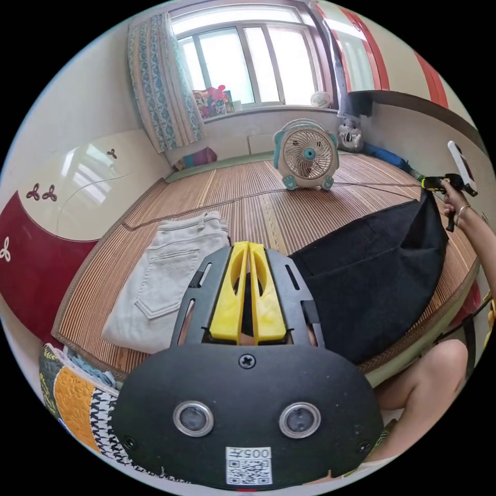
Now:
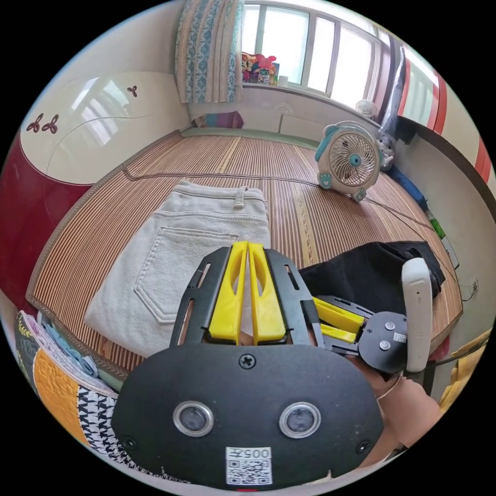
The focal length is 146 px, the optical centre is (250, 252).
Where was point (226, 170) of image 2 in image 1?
[204, 202]
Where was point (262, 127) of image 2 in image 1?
[234, 154]
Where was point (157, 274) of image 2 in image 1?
[149, 289]
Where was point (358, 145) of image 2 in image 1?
[308, 139]
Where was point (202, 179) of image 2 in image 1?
[186, 216]
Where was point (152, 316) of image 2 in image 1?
[144, 317]
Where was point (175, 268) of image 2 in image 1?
[160, 282]
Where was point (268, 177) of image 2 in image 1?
[240, 198]
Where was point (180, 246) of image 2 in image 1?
[163, 266]
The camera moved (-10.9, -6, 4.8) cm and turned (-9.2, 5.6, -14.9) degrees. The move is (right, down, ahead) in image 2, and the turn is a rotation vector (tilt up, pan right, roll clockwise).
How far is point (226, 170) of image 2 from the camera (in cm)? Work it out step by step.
In image 1: (204, 202)
Lens distortion: too large to triangulate
Depth by eye ≈ 61.5 cm
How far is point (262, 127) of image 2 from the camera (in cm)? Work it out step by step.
In image 1: (234, 154)
Lens distortion: too large to triangulate
Depth by eye ≈ 115.0 cm
